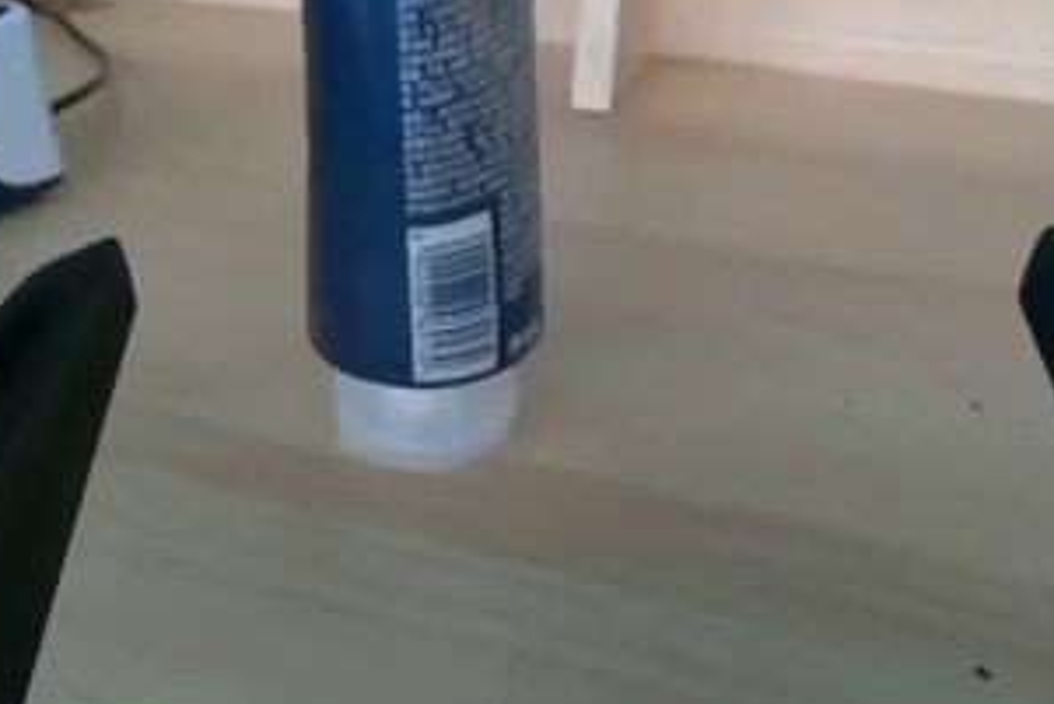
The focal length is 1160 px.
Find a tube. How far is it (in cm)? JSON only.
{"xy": [421, 75], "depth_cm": 22.2}
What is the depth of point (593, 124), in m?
0.49
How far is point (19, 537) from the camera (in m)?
0.09
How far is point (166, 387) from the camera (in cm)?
30.5
